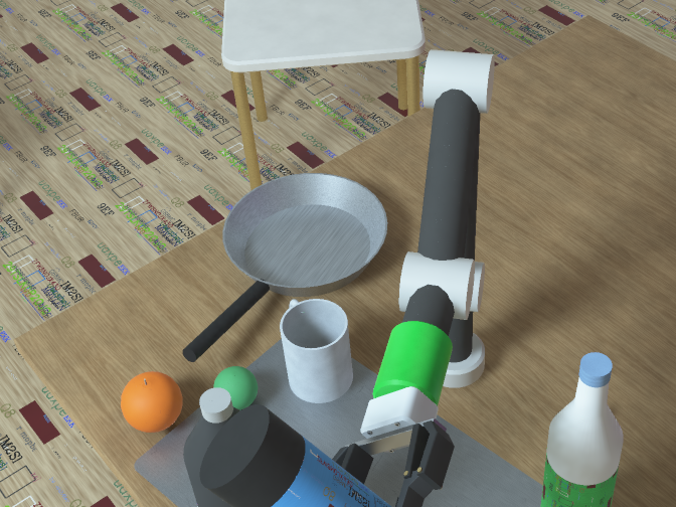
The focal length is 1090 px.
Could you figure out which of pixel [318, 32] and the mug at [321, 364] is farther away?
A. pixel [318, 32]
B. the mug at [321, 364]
A

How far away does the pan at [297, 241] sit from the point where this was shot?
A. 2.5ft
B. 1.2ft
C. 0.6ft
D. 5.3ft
D

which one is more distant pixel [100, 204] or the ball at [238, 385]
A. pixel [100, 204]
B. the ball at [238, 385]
A

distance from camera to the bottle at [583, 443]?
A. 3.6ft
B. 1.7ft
A

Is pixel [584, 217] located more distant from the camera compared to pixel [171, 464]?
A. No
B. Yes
B

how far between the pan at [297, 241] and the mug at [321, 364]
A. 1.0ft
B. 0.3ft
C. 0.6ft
A

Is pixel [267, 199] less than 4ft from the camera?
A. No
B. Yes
A

